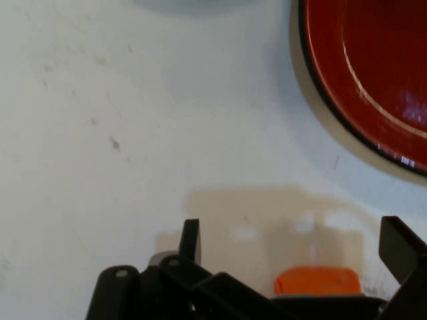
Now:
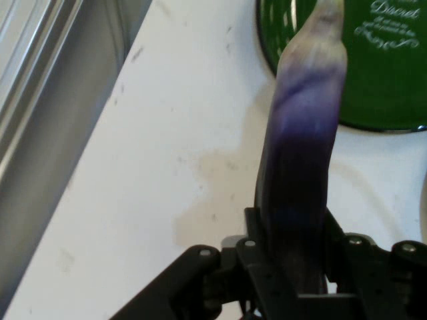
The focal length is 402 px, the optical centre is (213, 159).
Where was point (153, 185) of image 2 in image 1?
[24, 105]
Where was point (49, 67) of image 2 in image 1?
out of view
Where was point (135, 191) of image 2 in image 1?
[7, 117]
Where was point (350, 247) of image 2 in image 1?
on the gripper
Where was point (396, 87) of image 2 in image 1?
out of view
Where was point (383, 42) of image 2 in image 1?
out of view
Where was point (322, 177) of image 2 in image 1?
moved
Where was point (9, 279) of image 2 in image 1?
out of view
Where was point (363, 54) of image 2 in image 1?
out of view
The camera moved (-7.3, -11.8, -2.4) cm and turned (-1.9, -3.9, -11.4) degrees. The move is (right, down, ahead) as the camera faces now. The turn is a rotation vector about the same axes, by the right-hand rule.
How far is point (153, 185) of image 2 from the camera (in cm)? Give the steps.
In image 1: (24, 105)
Lens distortion: small
With the camera's turn undone = (24, 105) rotated by (1.9, 3.9, 11.4) degrees = (70, 60)
Shift in y = 60 - 185 = -125 px
Pixels from centre = 60 - 159 = -99 px
Depth = (focal length * move down - pixels from centre * move ahead) / shift = (402 * (-11.8) - (-99) * (-2.4)) / (-125) = (-4743.6 - 237.6) / (-125) = -4981.2 / (-125) = 39.8 cm
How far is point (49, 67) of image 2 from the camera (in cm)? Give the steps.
In image 1: out of view, so can't triangulate
Depth ~ 46.4 cm
